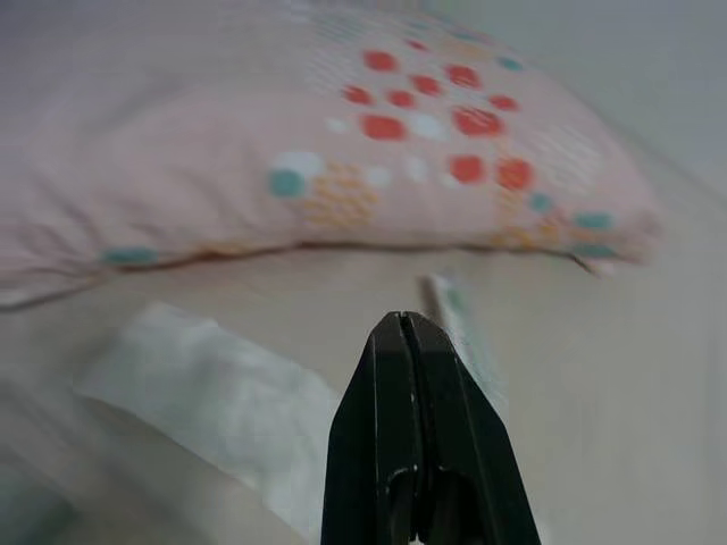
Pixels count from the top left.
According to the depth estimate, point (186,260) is 38.2 centimetres from the camera.
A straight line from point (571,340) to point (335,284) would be 23.6 centimetres long.
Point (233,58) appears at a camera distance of 35.6 centimetres.
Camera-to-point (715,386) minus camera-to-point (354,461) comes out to 41.3 centimetres.
